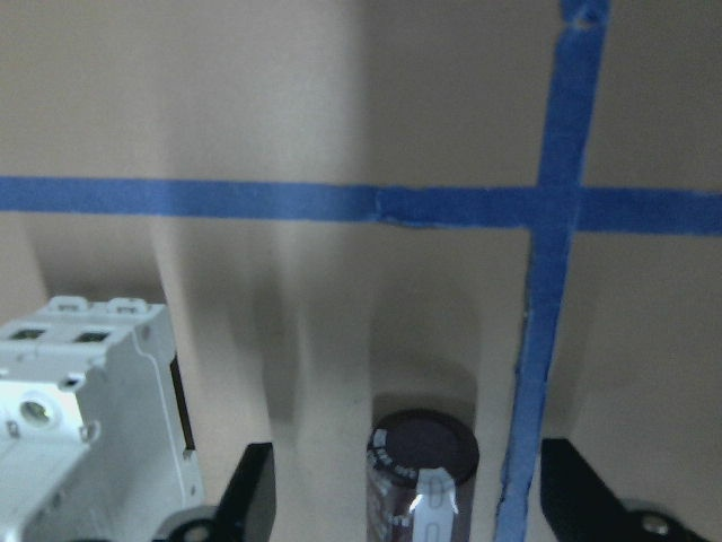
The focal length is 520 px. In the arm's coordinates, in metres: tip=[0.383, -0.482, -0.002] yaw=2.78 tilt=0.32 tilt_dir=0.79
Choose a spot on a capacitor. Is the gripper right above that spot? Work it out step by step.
Capacitor: pixel (422, 454)
Spot straight below the gripper: (404, 460)
Offset right in the picture ~ 0.006 m
Offset up in the picture ~ 0.019 m
Picture right, in the arm's axes = (cos(yaw), sin(yaw)) = (cos(2.78), sin(2.78)) = (-0.935, 0.354)
Picture up, in the arm's axes = (-sin(yaw), cos(yaw)) = (-0.354, -0.935)
Move = offset right * picture right + offset up * picture up = 0.006 * (-0.935, 0.354) + 0.019 * (-0.354, -0.935) = (-0.012, -0.016) m
Goal = tip + move = (0.383, -0.482) + (-0.012, -0.016) = (0.371, -0.498) m
Distance to move = sqrt((-0.012)**2 + (-0.016)**2) = 0.02000 m
Lined up (within 0.02 m)? 0.02000 >= 0.02, so no
